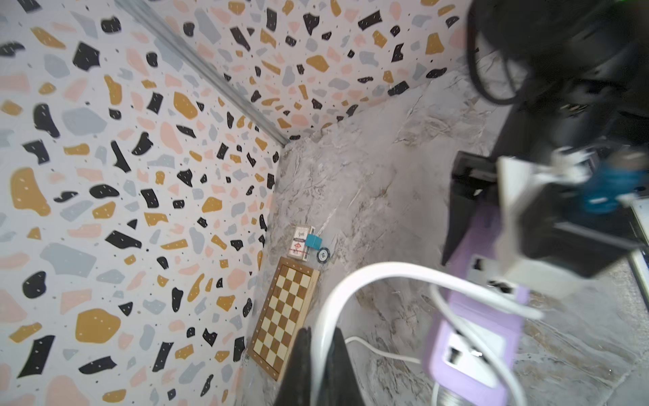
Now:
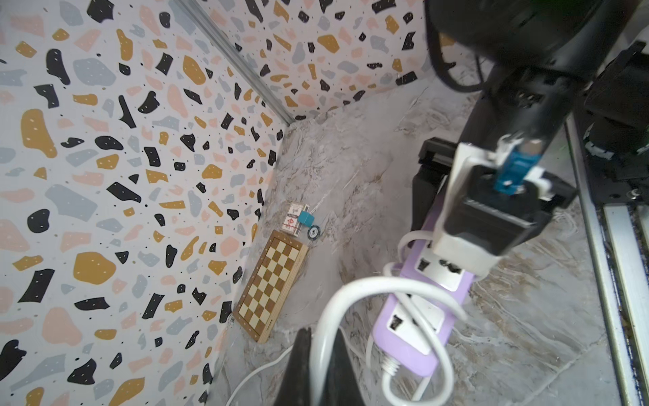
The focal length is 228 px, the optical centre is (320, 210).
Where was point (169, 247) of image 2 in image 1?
[175, 290]
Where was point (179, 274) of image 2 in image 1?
[187, 317]
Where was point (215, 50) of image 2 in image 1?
[204, 83]
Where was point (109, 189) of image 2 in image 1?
[107, 239]
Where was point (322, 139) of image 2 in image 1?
[321, 157]
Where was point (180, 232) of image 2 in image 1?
[184, 272]
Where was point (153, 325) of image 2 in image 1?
[165, 377]
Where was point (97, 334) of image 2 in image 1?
[105, 398]
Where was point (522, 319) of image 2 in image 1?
[562, 330]
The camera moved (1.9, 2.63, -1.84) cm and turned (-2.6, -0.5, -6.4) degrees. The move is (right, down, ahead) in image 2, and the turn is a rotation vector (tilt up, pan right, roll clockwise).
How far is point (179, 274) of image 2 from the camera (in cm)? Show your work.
Same point in image 1: (187, 317)
Lens distortion: small, but non-square pixels can throw off triangulation
Depth ≈ 55.5 cm
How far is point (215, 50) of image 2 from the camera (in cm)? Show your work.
Same point in image 1: (204, 83)
Lens distortion: small, but non-square pixels can throw off triangulation
Depth ≈ 65.2 cm
